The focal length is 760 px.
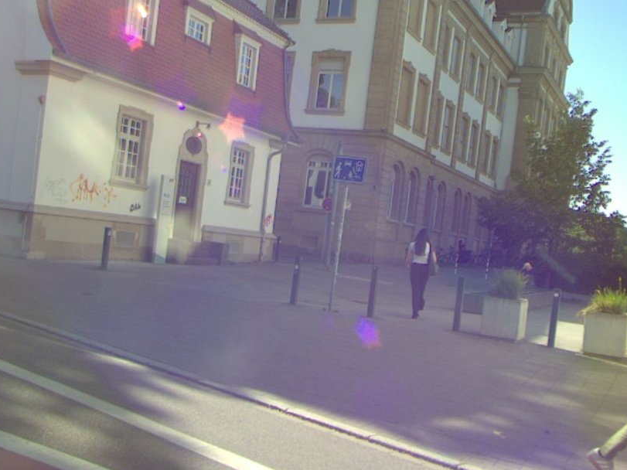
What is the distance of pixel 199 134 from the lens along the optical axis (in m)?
22.0

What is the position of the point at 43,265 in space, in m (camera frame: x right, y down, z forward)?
(-5.91, 0.63, 16.34)

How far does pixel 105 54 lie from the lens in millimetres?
18129

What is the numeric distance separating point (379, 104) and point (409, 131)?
345 centimetres

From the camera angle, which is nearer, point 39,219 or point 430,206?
point 39,219

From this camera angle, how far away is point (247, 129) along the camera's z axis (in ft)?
77.9

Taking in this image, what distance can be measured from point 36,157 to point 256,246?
10152 millimetres

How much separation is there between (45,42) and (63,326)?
27.7 ft

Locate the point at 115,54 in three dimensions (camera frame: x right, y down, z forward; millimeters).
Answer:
(-4886, -4269, 18521)

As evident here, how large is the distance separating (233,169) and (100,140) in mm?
6345

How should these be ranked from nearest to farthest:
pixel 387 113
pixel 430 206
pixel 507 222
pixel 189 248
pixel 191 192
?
pixel 189 248 < pixel 191 192 < pixel 507 222 < pixel 387 113 < pixel 430 206

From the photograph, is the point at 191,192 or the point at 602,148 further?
the point at 602,148

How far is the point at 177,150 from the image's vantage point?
21291 mm

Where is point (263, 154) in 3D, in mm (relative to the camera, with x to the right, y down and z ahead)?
(-1732, -2618, 25678)

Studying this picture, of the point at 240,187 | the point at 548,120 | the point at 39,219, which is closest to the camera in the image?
the point at 39,219

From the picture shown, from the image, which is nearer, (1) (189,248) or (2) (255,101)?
(1) (189,248)

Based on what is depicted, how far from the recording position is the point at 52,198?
17068 mm

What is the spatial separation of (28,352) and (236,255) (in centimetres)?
1649

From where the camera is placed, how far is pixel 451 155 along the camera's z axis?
47.7 metres

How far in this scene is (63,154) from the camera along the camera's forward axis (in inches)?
679

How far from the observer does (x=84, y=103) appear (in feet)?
58.3

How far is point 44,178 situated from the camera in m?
16.8

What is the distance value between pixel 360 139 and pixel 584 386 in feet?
90.2
